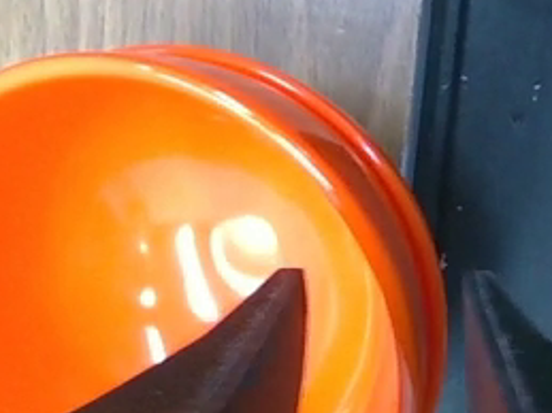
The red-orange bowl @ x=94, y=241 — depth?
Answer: ~0.205 m
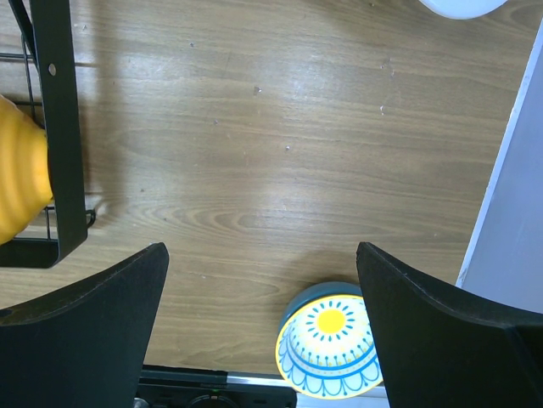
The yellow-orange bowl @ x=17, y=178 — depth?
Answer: ~0.219 m
